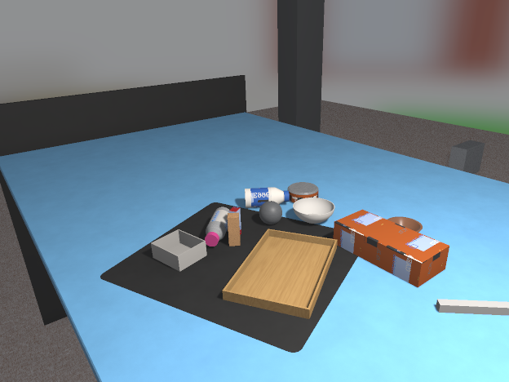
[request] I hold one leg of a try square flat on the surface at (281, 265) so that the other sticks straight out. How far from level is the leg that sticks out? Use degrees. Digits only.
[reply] 90
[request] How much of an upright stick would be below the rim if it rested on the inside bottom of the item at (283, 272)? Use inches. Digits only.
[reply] 0.6
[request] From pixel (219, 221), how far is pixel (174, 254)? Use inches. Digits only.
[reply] 5.8
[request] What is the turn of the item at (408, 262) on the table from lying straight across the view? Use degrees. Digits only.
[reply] 53
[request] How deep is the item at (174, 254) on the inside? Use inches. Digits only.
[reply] 1.3
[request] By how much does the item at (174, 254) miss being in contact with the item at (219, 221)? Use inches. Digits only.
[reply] 0.6
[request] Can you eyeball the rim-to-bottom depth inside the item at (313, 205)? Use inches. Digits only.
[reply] 1.3
